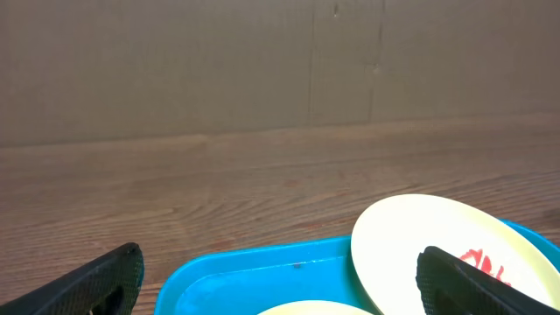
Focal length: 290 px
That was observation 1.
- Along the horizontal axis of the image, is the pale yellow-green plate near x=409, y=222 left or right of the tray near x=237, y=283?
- right
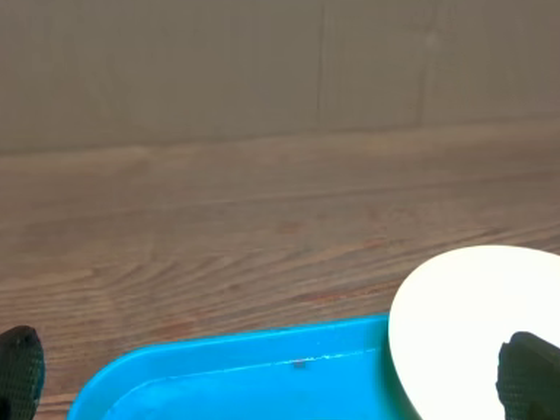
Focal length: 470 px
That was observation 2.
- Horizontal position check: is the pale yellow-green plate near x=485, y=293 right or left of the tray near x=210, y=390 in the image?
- right
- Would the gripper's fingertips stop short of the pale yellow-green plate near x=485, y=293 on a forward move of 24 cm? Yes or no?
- no
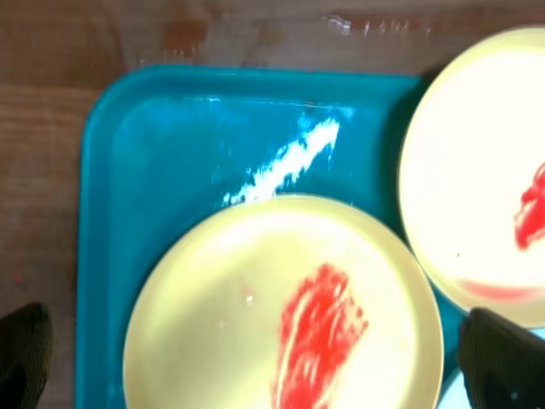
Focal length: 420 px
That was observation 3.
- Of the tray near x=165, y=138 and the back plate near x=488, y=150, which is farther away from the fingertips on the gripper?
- the back plate
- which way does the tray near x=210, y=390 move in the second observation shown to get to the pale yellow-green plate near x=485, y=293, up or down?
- up
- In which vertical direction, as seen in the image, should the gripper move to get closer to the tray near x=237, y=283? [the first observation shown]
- down
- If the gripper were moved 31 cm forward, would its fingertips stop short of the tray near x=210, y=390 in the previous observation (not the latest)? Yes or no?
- no
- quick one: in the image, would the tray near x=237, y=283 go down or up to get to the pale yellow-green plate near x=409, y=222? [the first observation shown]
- up
